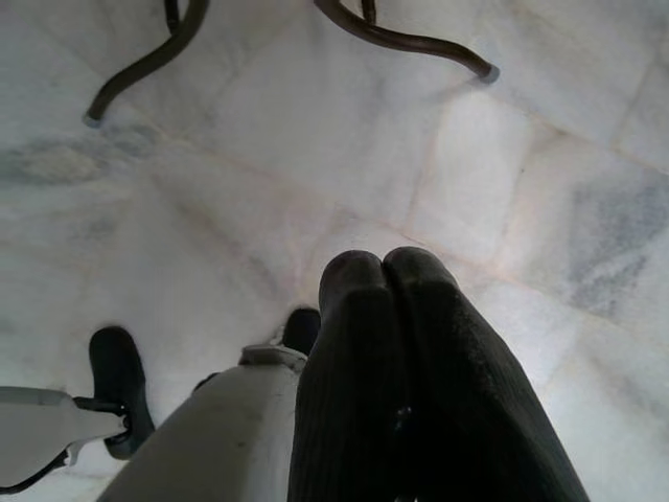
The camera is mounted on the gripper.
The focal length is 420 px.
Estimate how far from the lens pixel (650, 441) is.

Roughly 0.626 meters.

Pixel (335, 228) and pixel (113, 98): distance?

Roughly 0.378 meters.

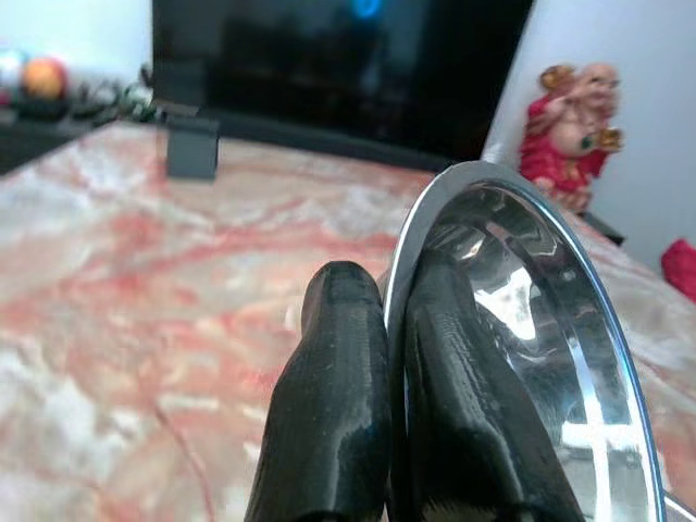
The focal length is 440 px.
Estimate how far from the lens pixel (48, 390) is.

Roughly 0.249 meters.

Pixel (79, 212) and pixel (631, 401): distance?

Roughly 0.483 meters.

